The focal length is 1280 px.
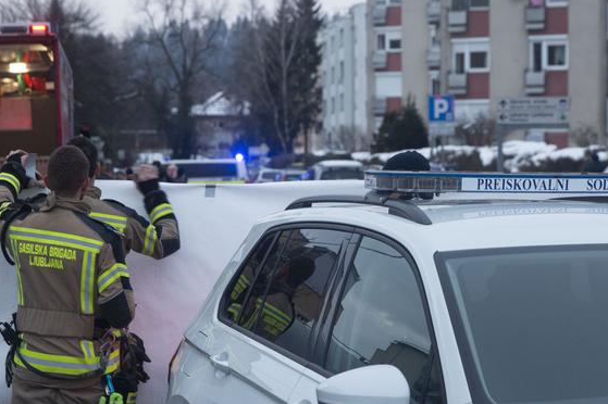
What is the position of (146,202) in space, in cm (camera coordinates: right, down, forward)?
(-84, 0, 688)

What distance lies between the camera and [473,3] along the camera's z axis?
60.5m

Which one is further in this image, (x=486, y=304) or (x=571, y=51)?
(x=571, y=51)

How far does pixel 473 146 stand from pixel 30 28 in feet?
119

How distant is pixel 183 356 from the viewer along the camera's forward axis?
5378 millimetres

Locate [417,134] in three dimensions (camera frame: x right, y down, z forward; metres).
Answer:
(5.34, -3.21, 60.31)

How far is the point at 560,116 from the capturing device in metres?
23.1

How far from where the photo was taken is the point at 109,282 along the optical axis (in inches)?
224

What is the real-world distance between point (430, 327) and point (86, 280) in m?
2.56

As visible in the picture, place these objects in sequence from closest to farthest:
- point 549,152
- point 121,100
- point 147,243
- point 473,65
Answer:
1. point 147,243
2. point 549,152
3. point 473,65
4. point 121,100

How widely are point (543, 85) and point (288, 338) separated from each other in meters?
55.1

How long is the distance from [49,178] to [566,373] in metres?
3.12

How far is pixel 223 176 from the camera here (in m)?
25.7

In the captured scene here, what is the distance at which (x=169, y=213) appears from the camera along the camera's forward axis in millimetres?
6710

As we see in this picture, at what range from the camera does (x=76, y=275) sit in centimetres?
568

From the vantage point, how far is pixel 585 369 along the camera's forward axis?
3.38 meters

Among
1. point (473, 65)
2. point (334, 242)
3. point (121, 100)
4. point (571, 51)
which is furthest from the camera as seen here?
point (121, 100)

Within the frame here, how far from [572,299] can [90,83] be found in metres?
67.5

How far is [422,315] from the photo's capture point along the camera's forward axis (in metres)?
3.61

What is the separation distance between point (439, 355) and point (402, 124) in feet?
189

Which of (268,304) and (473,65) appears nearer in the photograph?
(268,304)

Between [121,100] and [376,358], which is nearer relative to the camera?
[376,358]

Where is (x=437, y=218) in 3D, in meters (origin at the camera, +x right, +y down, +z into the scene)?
(0.42, 0.05, 3.99)
